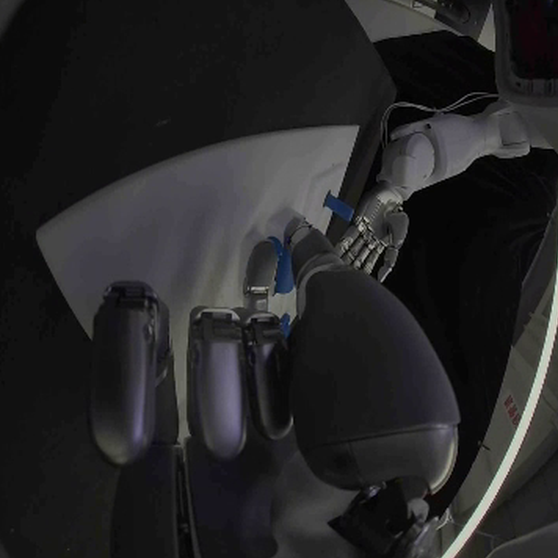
Q1. What's the range from the camera to pixel (192, 72)?
A1. 72 millimeters

Q2. Let me check the distance from pixel (282, 226) to pixel (228, 231).
A2. 84 millimeters

Q3. What is the depth value of pixel (286, 162)?
A3. 177 millimeters

Q4. Tell me which of pixel (228, 231) and pixel (282, 226) is more distant from the lens.
A4. pixel (282, 226)

